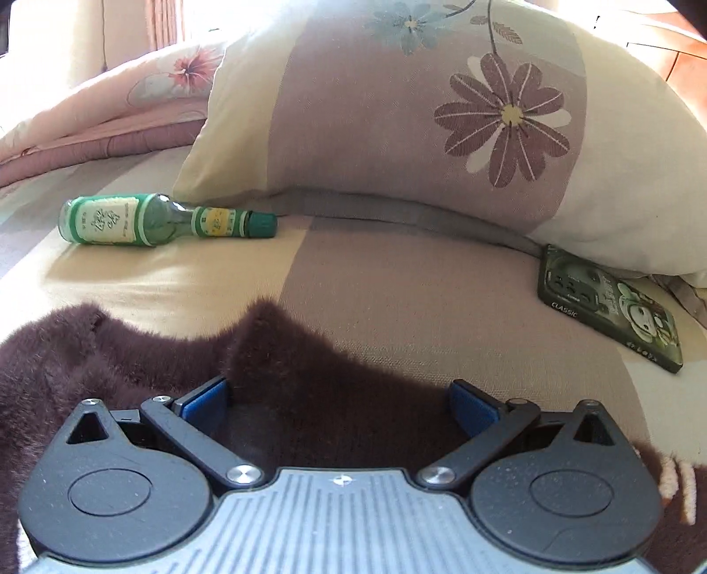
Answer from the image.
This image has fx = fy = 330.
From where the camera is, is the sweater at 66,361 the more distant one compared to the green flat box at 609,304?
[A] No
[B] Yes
A

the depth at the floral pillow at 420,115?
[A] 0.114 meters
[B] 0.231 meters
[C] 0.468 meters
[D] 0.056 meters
B

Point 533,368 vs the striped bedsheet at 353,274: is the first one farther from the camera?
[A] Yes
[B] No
B

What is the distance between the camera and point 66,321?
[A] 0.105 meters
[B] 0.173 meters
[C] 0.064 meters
B

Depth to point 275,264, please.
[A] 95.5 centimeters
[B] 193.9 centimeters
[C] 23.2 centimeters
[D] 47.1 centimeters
C

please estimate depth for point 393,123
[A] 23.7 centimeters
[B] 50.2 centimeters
A

